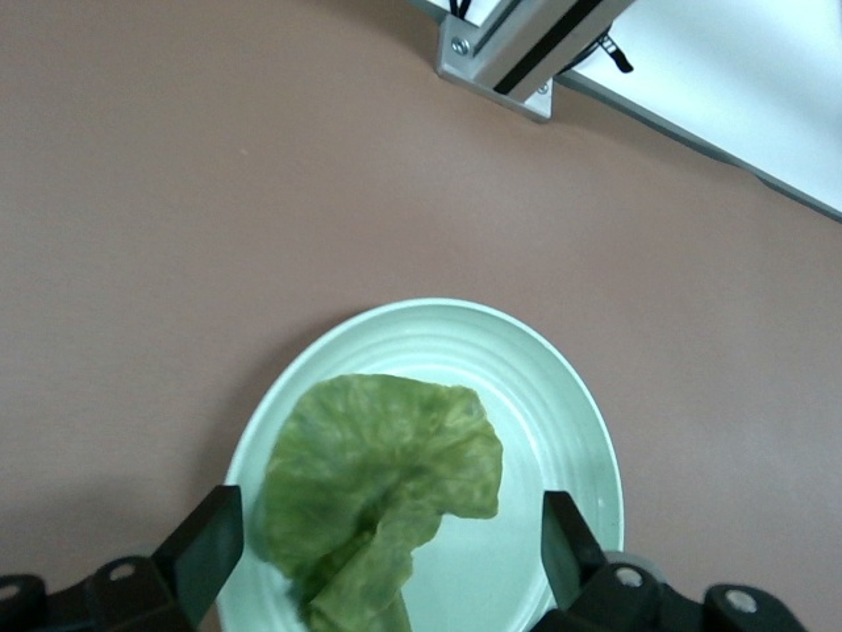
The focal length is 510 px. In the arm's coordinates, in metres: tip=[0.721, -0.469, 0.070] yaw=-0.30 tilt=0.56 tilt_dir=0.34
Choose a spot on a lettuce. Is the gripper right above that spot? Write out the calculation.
Lettuce: pixel (378, 454)
Going straight down, the gripper lands at: (352, 502)
Offset right in the picture ≈ 0.010 m
Offset up in the picture ≈ 0.019 m
Picture right, in the arm's axes = (cos(yaw), sin(yaw)) = (cos(-0.30), sin(-0.30)) = (0.955, -0.296)
Picture up, in the arm's axes = (-sin(yaw), cos(yaw)) = (0.296, 0.955)
Move = offset right * picture right + offset up * picture up = 0.010 * (0.955, -0.296) + 0.019 * (0.296, 0.955) = (0.015, 0.015) m
Goal = tip + move = (0.721, -0.469) + (0.015, 0.015) = (0.736, -0.454) m
Length of the move = sqrt(0.015^2 + 0.015^2) = 0.021 m
Lined up (within 0.02 m)? 0.021 >= 0.02, so no
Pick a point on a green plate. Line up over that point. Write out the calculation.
Green plate: pixel (478, 579)
Going straight down, the gripper lands at: (352, 502)
Offset right in the picture ≈ 0.072 m
Offset up in the picture ≈ -0.042 m
Picture right, in the arm's axes = (cos(yaw), sin(yaw)) = (cos(-0.30), sin(-0.30)) = (0.955, -0.296)
Picture up, in the arm's axes = (-sin(yaw), cos(yaw)) = (0.296, 0.955)
Move = offset right * picture right + offset up * picture up = 0.072 * (0.955, -0.296) + (-0.042) * (0.296, 0.955) = (0.056, -0.061) m
Goal = tip + move = (0.721, -0.469) + (0.056, -0.061) = (0.777, -0.530) m
Length of the move = sqrt(0.056^2 + (-0.061)^2) = 0.083 m
Lined up before moving (within 0.02 m)? 0.083 >= 0.02, so no
